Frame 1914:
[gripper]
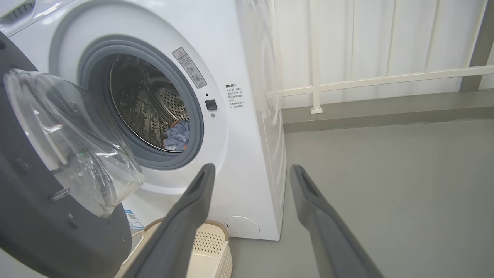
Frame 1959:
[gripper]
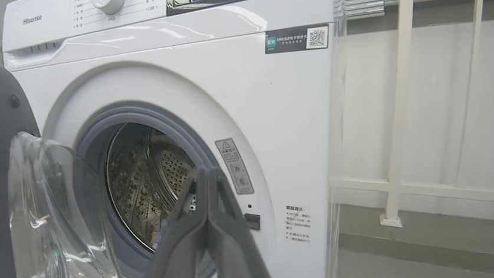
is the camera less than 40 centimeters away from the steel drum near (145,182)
No
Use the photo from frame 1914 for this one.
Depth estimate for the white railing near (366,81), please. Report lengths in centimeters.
111.0 centimeters
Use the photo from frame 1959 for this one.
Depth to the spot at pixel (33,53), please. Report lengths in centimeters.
46.1 centimeters
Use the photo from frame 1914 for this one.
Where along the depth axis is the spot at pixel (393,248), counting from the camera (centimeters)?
51.1 centimeters
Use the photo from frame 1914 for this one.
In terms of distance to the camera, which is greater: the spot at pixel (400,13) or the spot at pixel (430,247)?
The spot at pixel (400,13)
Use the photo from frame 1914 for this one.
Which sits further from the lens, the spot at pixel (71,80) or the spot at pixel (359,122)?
The spot at pixel (359,122)
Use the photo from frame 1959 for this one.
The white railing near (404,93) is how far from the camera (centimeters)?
113.9 centimeters
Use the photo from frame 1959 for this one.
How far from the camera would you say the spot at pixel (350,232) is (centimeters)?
117.2 centimeters
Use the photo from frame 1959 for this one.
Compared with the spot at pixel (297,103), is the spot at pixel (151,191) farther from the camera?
Yes
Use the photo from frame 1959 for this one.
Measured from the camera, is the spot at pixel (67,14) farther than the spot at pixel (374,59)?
No
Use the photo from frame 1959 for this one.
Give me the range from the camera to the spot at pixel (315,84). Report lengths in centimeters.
33.0 centimeters
